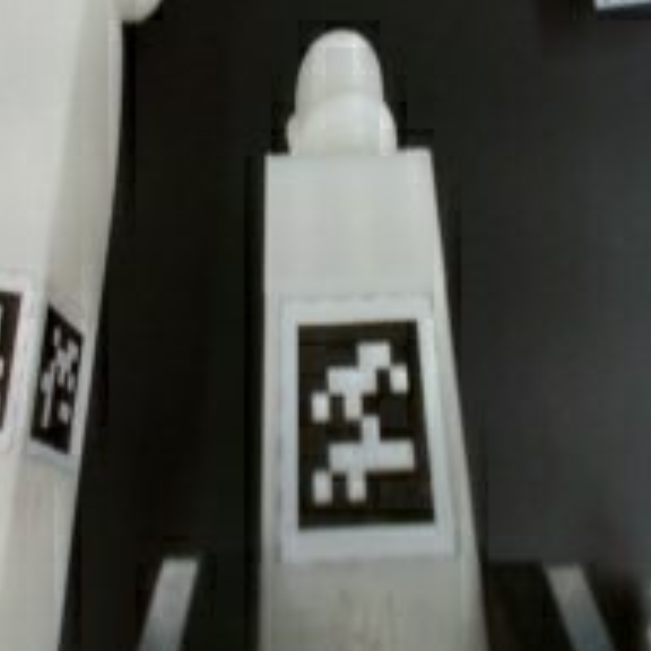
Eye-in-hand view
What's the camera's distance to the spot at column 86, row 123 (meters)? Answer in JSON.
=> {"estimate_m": 0.145}
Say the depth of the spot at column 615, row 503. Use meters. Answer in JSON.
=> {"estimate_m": 0.149}
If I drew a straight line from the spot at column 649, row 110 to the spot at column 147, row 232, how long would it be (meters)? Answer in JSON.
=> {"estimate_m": 0.159}
